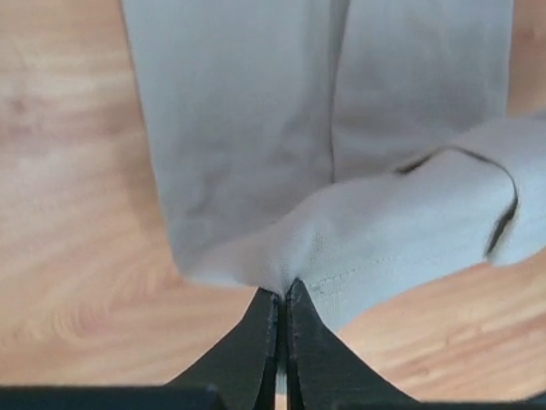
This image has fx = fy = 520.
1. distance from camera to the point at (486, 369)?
Close to 0.360 m.
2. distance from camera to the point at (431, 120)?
Close to 0.298 m.
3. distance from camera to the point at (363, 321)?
Close to 0.323 m.
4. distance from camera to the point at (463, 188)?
Close to 0.173 m.
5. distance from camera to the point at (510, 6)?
Close to 0.291 m.
